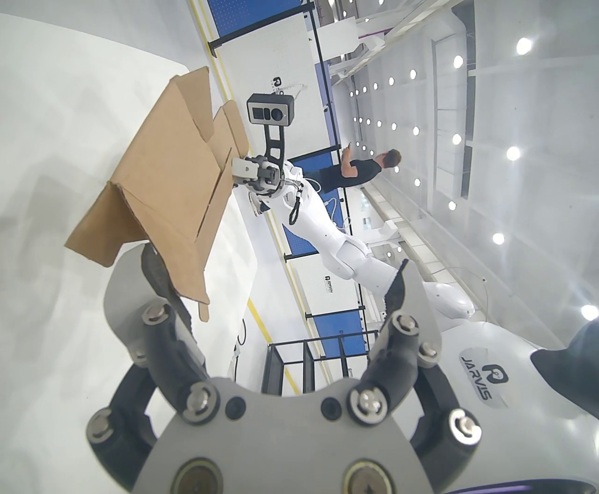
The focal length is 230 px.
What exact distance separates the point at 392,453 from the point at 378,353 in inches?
1.18

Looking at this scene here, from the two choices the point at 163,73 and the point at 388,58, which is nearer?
the point at 163,73

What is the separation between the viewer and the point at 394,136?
557.9cm

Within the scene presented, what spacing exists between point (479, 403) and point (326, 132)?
9.860 ft

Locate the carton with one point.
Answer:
(169, 169)

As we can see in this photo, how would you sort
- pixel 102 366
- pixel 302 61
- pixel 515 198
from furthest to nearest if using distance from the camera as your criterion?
1. pixel 515 198
2. pixel 302 61
3. pixel 102 366

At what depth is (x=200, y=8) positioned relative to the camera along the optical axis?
2.231 metres

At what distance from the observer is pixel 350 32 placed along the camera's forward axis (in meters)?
3.800

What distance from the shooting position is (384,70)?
522.9cm

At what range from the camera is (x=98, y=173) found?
0.258m

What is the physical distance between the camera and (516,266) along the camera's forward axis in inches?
131.18

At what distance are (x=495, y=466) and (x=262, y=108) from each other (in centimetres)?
59.2

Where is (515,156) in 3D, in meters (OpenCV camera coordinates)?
(3.261, -1.342, 2.939)

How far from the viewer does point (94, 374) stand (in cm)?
21.5

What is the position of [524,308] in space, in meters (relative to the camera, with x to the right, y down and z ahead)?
(3.789, 0.914, 3.286)

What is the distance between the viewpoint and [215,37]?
2355 mm

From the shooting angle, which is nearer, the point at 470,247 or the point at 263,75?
the point at 263,75

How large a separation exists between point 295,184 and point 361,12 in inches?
241.02
